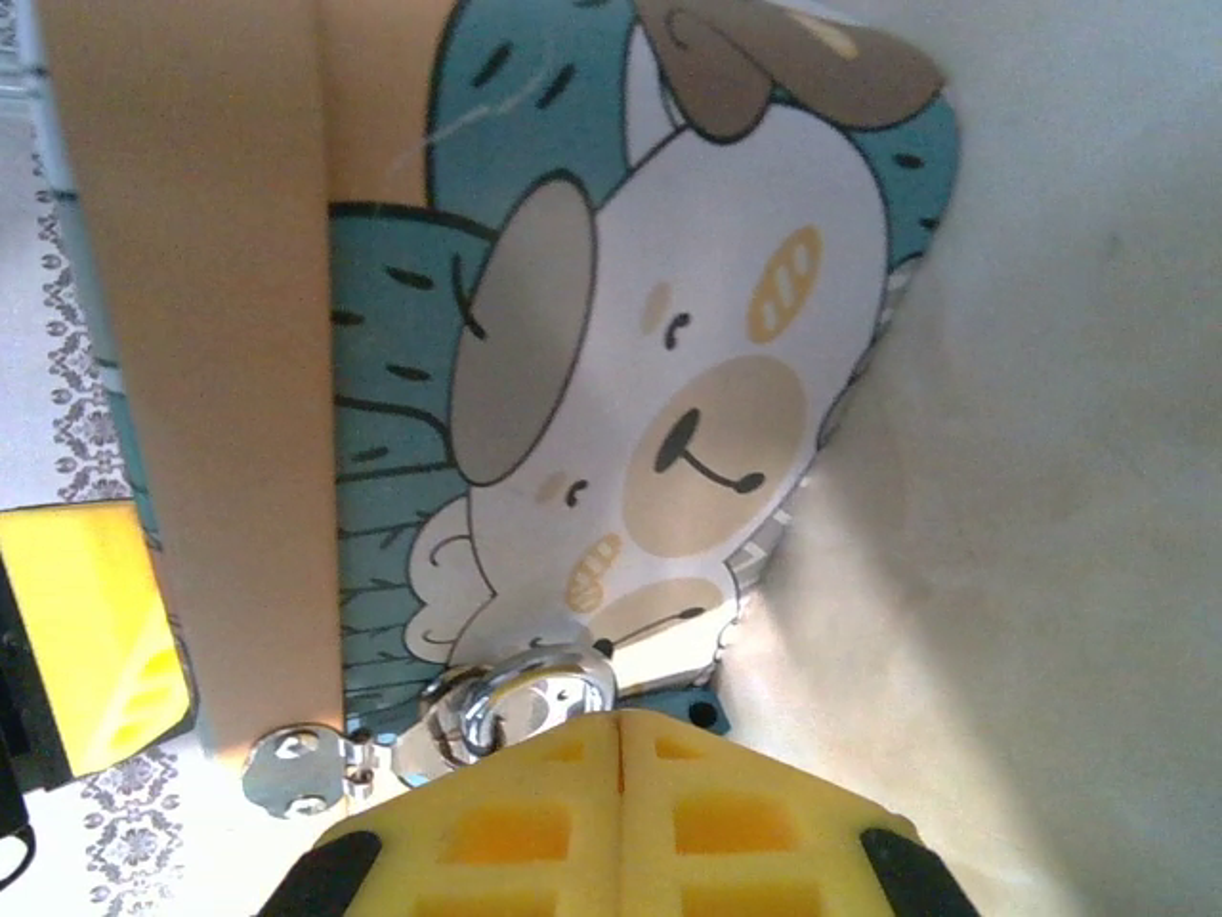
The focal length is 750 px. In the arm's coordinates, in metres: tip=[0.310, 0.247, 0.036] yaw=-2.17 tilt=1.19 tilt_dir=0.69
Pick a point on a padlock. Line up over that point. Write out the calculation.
Padlock: pixel (298, 772)
Spot straight below the gripper: (793, 707)
Offset right in the picture ≈ -0.015 m
Offset up in the picture ≈ -0.003 m
Picture right, in the arm's axes = (cos(yaw), sin(yaw)) = (cos(-2.17), sin(-2.17)) = (-0.564, -0.826)
Picture up, in the arm's axes = (-sin(yaw), cos(yaw)) = (0.826, -0.564)
Move = offset right * picture right + offset up * picture up = -0.015 * (-0.564, -0.826) + (-0.003) * (0.826, -0.564) = (0.006, 0.014) m
New position = tip + move = (0.310, 0.247) + (0.006, 0.014) = (0.316, 0.261) m
Length of the move = sqrt(0.006^2 + 0.014^2) = 0.015 m
Already lined up (within 0.02 m)? 0.015 < 0.02, so yes
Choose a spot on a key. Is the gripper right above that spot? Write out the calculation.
Key: pixel (514, 696)
Spot straight below the gripper: (793, 707)
Offset right in the picture ≈ -0.009 m
Offset up in the picture ≈ 0.006 m
Picture right, in the arm's axes = (cos(yaw), sin(yaw)) = (cos(-2.17), sin(-2.17)) = (-0.564, -0.826)
Picture up, in the arm's axes = (-sin(yaw), cos(yaw)) = (0.826, -0.564)
Move = offset right * picture right + offset up * picture up = -0.009 * (-0.564, -0.826) + 0.006 * (0.826, -0.564) = (0.010, 0.004) m
New position = tip + move = (0.310, 0.247) + (0.010, 0.004) = (0.320, 0.251) m
Length of the move = sqrt(0.010^2 + 0.004^2) = 0.011 m
Lined up (within 0.02 m)? 0.011 < 0.02, so yes
